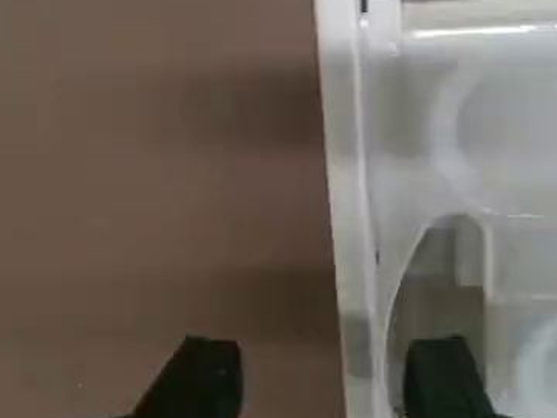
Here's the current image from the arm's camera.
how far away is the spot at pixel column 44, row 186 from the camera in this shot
The camera is 25.1 cm from the spot at pixel column 44, row 186.
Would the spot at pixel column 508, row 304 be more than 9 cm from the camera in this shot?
yes
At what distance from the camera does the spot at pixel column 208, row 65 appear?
22.1 cm.
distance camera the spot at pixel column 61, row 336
I'd say 27.0 cm.
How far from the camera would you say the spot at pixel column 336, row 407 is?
Around 25.1 cm.
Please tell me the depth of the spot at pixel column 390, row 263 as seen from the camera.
I'd say 22.2 cm.
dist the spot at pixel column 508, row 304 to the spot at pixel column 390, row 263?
About 4.5 cm, straight-line.
